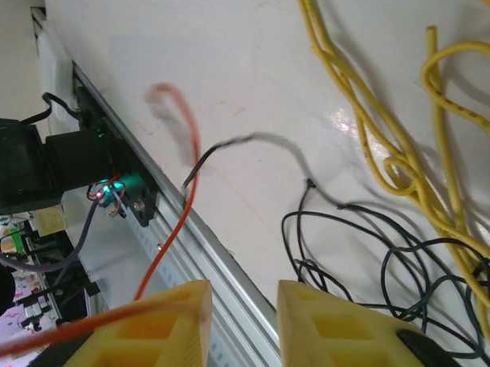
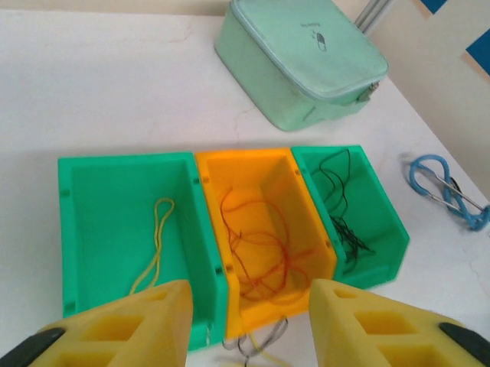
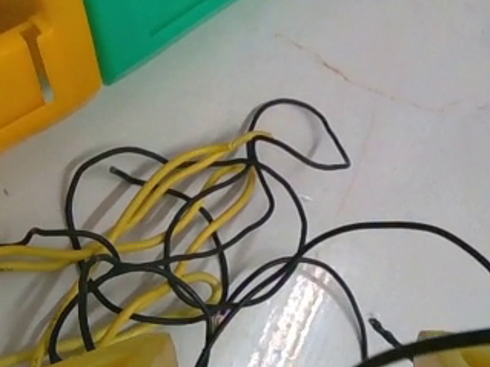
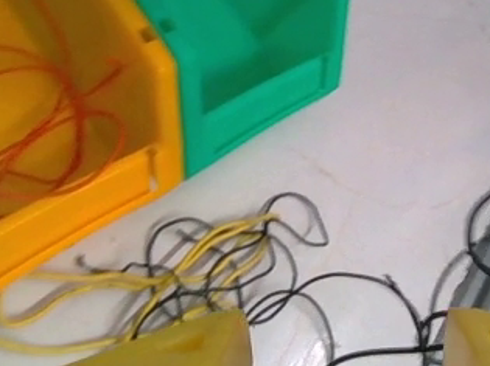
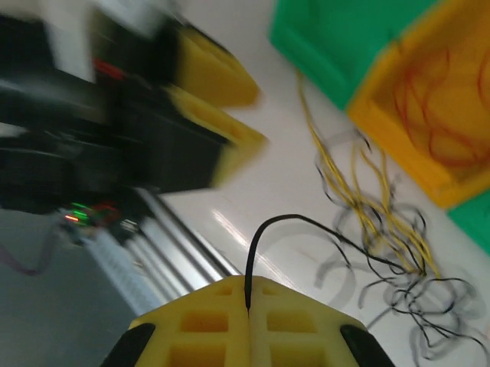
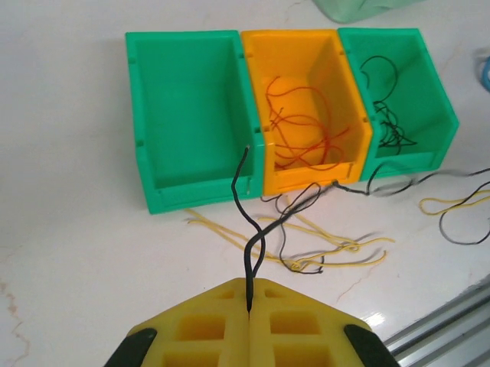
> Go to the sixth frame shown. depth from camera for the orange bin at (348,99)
The depth is 34.0 centimeters.
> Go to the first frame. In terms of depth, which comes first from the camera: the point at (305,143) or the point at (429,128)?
The point at (429,128) sits closer.
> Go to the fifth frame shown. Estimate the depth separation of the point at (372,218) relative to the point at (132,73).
Approximately 15.6 centimeters.
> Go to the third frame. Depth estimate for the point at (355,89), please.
That's 25.0 centimeters.
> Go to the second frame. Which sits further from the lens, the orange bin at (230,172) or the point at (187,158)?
The orange bin at (230,172) lies farther out.
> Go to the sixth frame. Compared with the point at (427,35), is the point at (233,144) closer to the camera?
Yes.
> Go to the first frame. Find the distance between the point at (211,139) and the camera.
Approximately 21.7 centimeters.
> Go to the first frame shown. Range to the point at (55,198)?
31.3 centimeters, roughly.
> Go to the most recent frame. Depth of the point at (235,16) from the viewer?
I'd say 43.4 centimeters.
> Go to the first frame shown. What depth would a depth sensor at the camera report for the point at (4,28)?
The depth is 48.1 centimeters.
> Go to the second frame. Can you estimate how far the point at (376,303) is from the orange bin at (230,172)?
~28.7 centimeters
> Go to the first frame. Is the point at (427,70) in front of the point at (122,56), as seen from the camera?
Yes.
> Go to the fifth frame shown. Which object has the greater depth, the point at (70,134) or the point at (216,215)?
The more distant is the point at (216,215).
